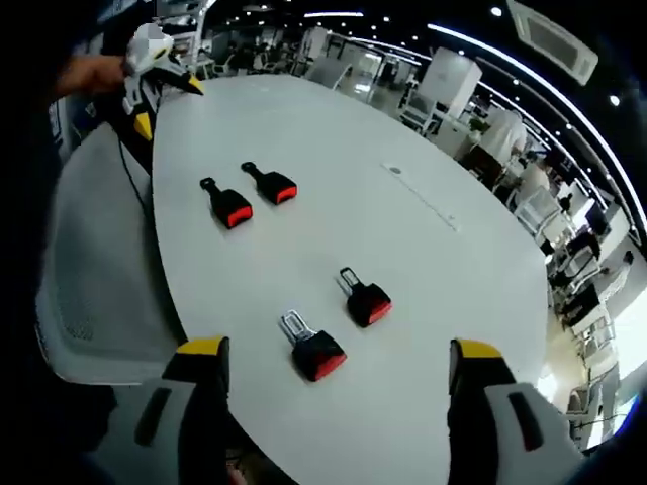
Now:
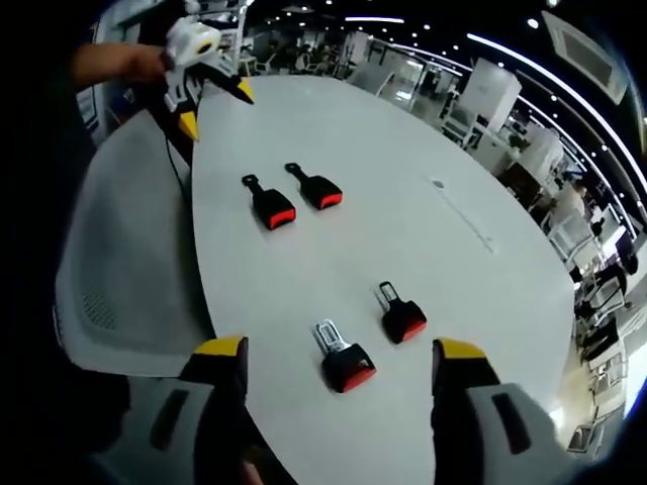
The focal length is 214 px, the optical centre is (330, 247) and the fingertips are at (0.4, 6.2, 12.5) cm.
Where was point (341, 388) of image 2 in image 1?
[313, 376]
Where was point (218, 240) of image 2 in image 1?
[182, 245]
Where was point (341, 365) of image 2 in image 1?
[310, 354]
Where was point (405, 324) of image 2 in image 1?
[370, 307]
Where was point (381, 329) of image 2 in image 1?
[347, 315]
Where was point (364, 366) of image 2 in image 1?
[333, 352]
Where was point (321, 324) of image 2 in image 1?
[286, 315]
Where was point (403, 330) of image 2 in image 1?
[369, 314]
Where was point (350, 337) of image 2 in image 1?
[315, 325]
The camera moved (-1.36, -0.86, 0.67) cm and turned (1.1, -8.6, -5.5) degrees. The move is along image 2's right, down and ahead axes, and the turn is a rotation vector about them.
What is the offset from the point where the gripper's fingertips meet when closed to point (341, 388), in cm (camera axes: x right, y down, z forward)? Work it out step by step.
In image 1: (313, 376)
Lens distortion: too large to triangulate
Estimated depth ≈ 19.7 cm
Right of the camera ≈ 1.2 cm
Down from the camera ≈ 15.4 cm
Offset = (right, down, depth) − fingertips = (1.2, 15.4, 19.7) − (0.4, 6.2, 12.5) = (0.8, 9.2, 7.2) cm
Between the fingers? no
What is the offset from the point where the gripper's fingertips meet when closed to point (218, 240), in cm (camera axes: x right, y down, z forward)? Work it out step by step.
In image 1: (182, 245)
Lens distortion: too large to triangulate
Estimated depth ≈ 29.7 cm
Right of the camera ≈ -17.1 cm
Down from the camera ≈ -1.0 cm
Offset = (right, down, depth) − fingertips = (-17.1, -1.0, 29.7) − (0.4, 6.2, 12.5) = (-17.5, -7.2, 17.2) cm
Between the fingers? no
